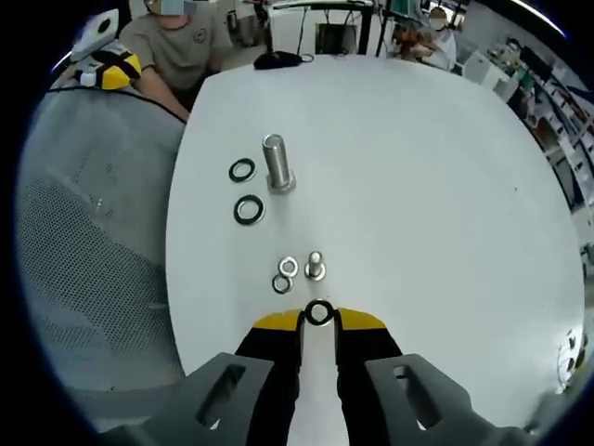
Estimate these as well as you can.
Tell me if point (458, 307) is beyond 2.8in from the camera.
Yep.
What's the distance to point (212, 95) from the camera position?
~314mm.
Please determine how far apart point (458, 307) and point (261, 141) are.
~326mm.
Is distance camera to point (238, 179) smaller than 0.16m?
Nope.
